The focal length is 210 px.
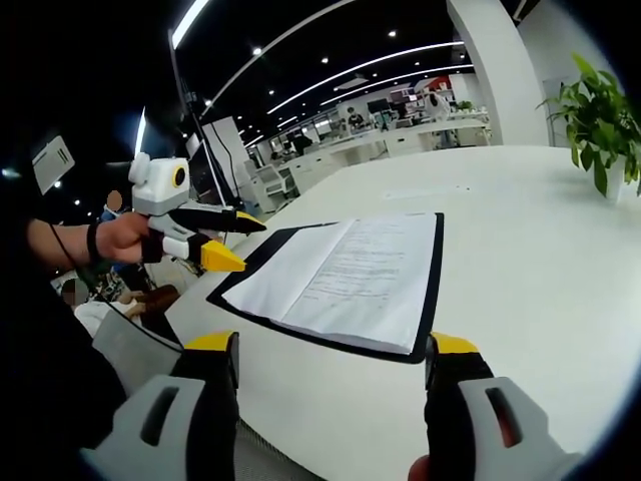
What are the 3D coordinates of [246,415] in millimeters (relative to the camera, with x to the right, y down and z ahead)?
(-96, 201, 175)

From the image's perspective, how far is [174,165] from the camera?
19.1 centimetres

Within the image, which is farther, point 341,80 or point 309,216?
point 341,80

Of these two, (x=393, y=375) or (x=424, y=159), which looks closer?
(x=393, y=375)

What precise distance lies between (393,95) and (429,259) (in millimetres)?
5289

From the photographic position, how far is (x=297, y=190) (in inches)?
132.97

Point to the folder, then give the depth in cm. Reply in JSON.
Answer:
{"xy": [351, 271], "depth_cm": 33.8}

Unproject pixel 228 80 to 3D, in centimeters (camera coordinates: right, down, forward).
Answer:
(-172.7, -284.4, 252.6)

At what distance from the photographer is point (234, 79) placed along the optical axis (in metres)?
2.529

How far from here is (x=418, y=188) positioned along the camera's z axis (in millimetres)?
550

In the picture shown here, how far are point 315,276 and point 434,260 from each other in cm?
19.6

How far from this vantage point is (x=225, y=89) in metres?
2.776

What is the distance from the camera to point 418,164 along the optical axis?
2.513ft

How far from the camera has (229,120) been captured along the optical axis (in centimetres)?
408.9

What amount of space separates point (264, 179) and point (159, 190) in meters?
3.505

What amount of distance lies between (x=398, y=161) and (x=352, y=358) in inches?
36.37

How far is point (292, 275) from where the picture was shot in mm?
395
